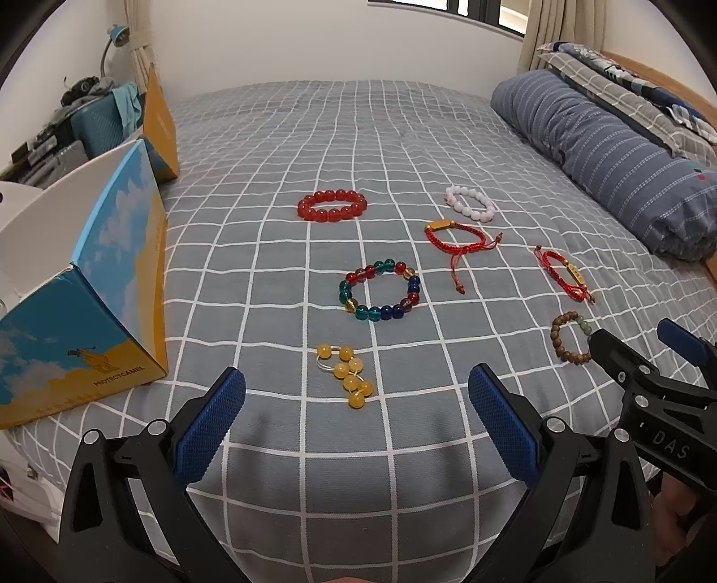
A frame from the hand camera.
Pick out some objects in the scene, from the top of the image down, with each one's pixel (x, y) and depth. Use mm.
1. white bead bracelet: [452, 191], 345 mm
2. red bead bracelet: [358, 203], 301 mm
3. red braided bracelet: [456, 252], 256 mm
4. red braided bracelet: [580, 292], 235 mm
5. brown bead bracelet: [565, 355], 187 mm

